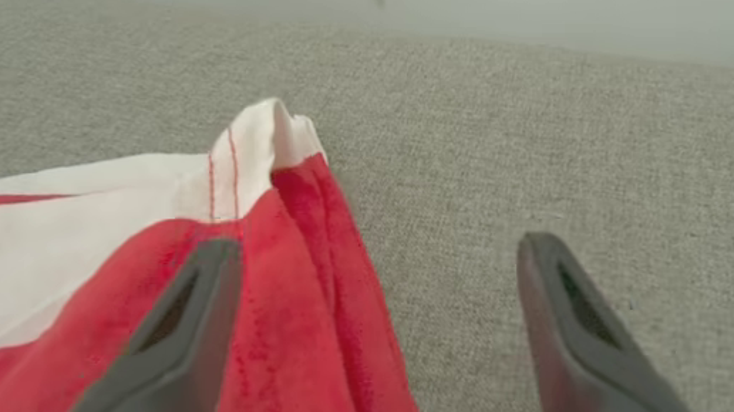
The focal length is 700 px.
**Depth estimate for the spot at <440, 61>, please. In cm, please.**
24.5 centimeters

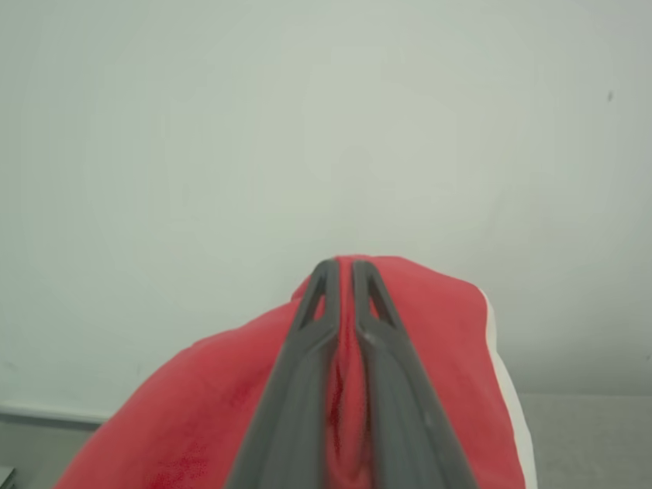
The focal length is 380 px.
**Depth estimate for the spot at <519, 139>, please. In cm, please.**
34.2 centimeters

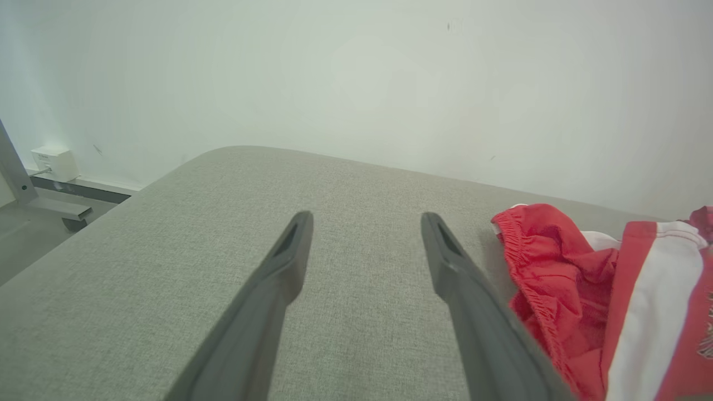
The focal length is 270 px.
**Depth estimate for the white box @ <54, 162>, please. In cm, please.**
73.0 centimeters

